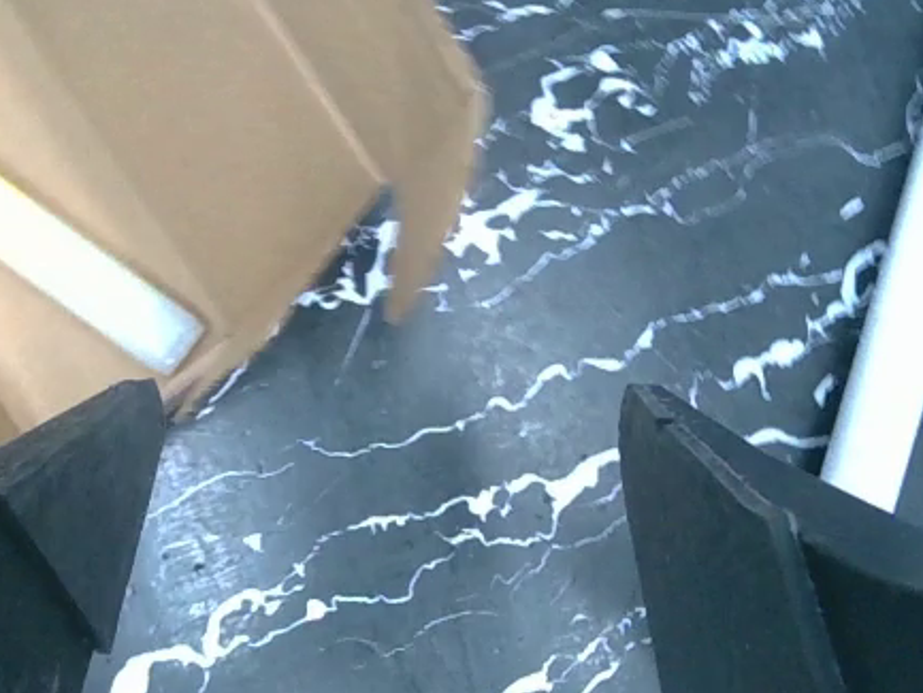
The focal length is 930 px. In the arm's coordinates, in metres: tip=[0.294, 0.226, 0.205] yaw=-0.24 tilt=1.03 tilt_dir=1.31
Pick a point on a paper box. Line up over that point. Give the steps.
Paper box: pixel (133, 7)
Spot straight below the gripper: (389, 423)
Gap right in the image: about -0.071 m
Gap up in the image: about 0.114 m
Image right, in the arm's axes = (cos(yaw), sin(yaw)) = (cos(-0.24), sin(-0.24)) = (0.971, -0.238)
Image up, in the arm's axes = (-sin(yaw), cos(yaw)) = (0.238, 0.971)
Move = gap right * image right + gap up * image up = -0.071 * (0.971, -0.238) + 0.114 * (0.238, 0.971) = (-0.042, 0.128) m
Target = tip + move = (0.294, 0.226) + (-0.042, 0.128) = (0.252, 0.354) m
Distance to move = sqrt((-0.042)^2 + 0.128^2) = 0.135 m
Lined up to begin with (within 0.02 m)? 0.135 >= 0.02, so no
